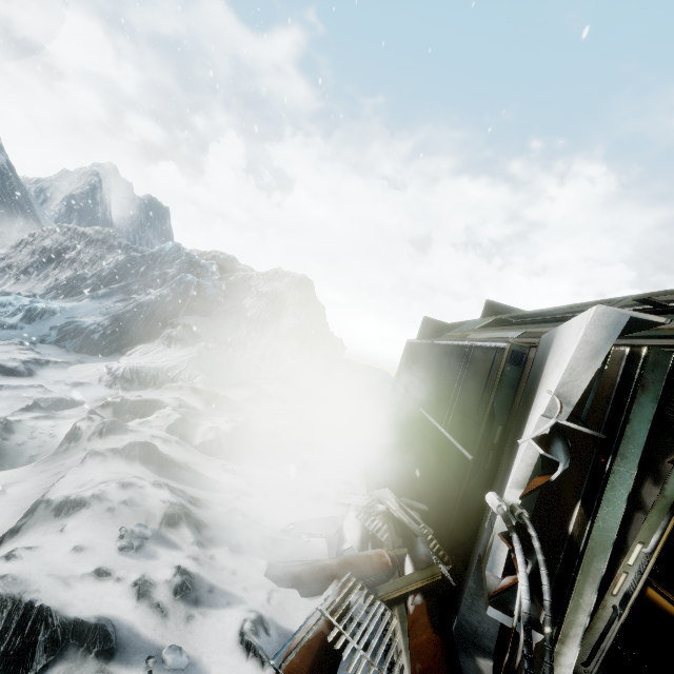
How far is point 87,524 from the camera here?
2.81m

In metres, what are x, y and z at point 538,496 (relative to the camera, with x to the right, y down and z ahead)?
(1.75, 1.39, 2.93)

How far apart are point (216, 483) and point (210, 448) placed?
0.90 meters

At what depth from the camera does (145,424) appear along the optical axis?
5.79 meters

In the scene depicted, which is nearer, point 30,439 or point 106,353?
point 30,439

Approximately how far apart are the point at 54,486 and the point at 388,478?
4652mm

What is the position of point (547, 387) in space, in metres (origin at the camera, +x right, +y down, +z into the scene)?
(1.41, 0.34, 2.26)

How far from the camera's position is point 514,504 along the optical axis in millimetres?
2418

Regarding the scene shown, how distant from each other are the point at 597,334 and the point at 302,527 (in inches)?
148

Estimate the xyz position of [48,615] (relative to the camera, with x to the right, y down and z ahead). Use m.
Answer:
(-1.72, 1.66, 2.01)

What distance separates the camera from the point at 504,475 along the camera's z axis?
2736 mm

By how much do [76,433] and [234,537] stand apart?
3.25 meters

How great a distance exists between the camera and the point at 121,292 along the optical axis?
571 inches

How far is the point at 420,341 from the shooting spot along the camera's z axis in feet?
29.2

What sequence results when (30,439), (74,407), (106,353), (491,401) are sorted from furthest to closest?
(106,353), (74,407), (30,439), (491,401)

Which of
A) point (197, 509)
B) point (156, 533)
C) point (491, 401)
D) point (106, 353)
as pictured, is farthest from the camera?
point (106, 353)

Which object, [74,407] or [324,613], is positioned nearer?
[324,613]

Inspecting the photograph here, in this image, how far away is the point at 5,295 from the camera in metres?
13.4

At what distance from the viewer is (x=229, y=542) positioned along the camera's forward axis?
10.9ft

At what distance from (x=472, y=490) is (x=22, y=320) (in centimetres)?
1383

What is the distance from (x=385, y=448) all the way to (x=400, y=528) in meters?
3.37

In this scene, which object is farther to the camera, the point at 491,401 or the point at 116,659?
the point at 491,401

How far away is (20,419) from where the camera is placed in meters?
5.48
